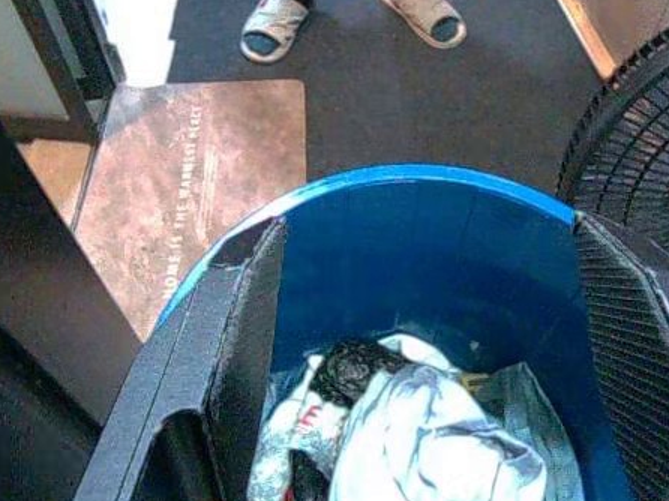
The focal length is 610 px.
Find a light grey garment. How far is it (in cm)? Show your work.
Position in the image: (425, 455)
Opposite edges: (341, 443), (521, 443)
Apparent size = 521 - 341 = 180 px
True size ≈ 13.1 cm
Depth = focal length * true size / apparent size = 610 * 13.1 / 180 = 44.4 cm
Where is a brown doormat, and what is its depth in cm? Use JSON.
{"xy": [191, 155], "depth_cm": 108.0}
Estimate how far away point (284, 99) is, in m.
1.18
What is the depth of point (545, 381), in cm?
47.2
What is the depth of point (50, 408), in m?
0.38
